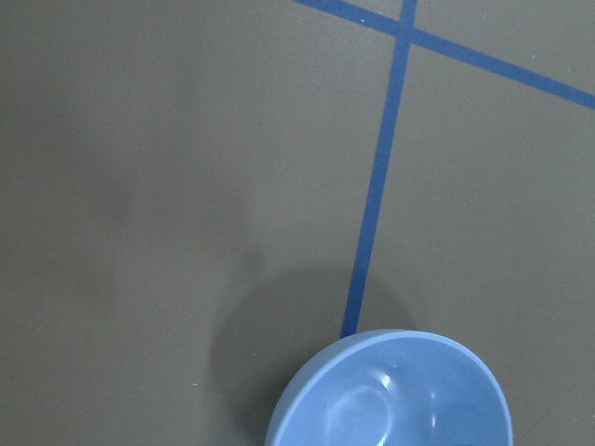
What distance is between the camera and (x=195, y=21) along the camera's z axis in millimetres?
230

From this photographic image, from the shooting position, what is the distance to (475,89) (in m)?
0.28

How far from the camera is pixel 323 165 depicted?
0.25 meters

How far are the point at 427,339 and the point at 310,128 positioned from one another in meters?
0.13

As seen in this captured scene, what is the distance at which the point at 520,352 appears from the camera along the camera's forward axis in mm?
302

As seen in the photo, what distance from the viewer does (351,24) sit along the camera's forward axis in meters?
0.26

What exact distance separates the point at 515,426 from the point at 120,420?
0.857 ft

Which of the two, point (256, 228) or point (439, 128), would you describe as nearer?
point (256, 228)

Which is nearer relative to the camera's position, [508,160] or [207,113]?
[207,113]

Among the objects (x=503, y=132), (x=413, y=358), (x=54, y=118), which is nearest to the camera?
(x=54, y=118)

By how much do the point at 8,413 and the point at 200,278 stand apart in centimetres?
11.3

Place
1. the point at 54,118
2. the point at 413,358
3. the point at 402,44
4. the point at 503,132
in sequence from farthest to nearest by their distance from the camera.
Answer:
1. the point at 503,132
2. the point at 402,44
3. the point at 413,358
4. the point at 54,118

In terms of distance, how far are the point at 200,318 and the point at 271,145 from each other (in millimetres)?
104

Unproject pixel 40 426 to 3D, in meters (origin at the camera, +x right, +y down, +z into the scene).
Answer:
(-0.130, 0.102, 0.217)

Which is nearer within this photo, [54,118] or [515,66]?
[54,118]

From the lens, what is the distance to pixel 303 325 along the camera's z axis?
255 millimetres

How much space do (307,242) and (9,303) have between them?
6.12 inches

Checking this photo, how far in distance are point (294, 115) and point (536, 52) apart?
0.598 ft

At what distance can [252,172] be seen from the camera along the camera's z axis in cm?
24.2

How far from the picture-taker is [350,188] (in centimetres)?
26.0

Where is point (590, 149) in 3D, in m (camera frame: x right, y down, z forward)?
(0.214, -0.055, 0.313)

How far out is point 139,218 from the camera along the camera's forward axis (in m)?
0.23

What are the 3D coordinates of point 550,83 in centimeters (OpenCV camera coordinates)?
(17.7, -9.9, 30.0)
